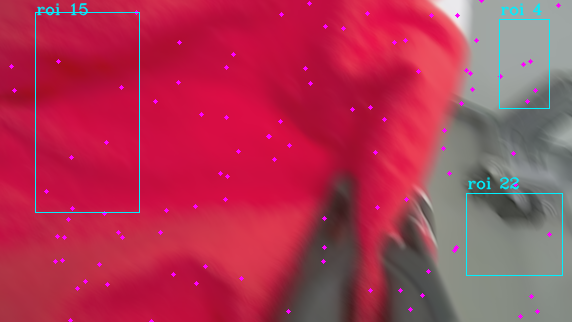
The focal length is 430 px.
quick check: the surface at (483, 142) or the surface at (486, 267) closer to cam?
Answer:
Out of the surface at (483, 142) and the surface at (486, 267), closest to the camera is the surface at (486, 267).
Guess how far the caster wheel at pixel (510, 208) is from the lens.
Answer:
The caster wheel at pixel (510, 208) sits 75.0 centimeters from the camera.
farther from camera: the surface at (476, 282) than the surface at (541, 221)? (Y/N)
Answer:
N
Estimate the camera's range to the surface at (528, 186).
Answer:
The distance between the camera and the surface at (528, 186) comes out to 75.5 centimeters.
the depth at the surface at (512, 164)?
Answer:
The estimated depth of the surface at (512, 164) from the camera is 73.8 centimeters.
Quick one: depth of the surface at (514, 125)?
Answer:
The surface at (514, 125) appears at a camera distance of 82.8 centimeters.
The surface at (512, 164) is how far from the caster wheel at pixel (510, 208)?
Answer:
The surface at (512, 164) lies at a distance from the caster wheel at pixel (510, 208) of about 8.5 centimeters.
